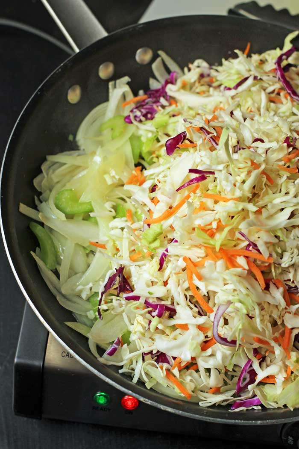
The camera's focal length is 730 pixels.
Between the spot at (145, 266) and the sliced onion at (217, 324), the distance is 72 mm.
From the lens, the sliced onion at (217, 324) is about 490 mm away.
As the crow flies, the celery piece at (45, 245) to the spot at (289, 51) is 267 mm.
